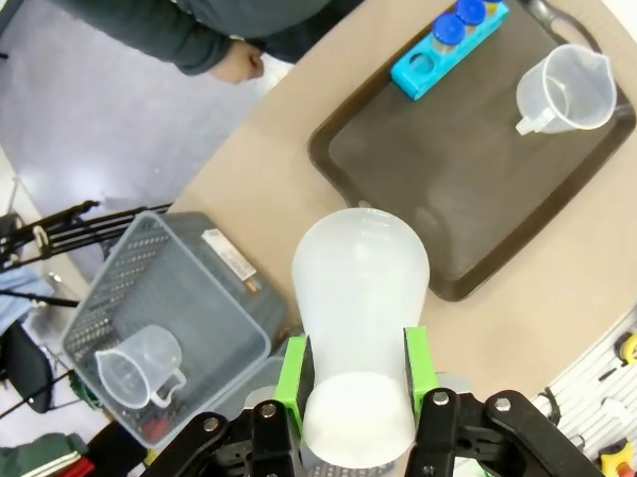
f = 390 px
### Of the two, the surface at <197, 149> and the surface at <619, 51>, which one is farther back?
the surface at <197, 149>

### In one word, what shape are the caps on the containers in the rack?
Round

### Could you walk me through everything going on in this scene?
A gripper with green-sided fingers holds a translucent white container above a tan table. On the table are a dark tray with a clear beaker and a blue rack of blue-capped containers, and a grey plastic basket with another clear beaker inside. Part of a person in dark clothing is visible at the top, and assorted clutter lies around the edges.

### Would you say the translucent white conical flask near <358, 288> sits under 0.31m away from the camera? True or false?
true

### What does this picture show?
It shows a gripper holding a translucent white container over a table with a dark tray, a blue rack, clear beakers and a grey basket.

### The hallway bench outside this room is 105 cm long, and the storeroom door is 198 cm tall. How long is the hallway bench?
105 cm long

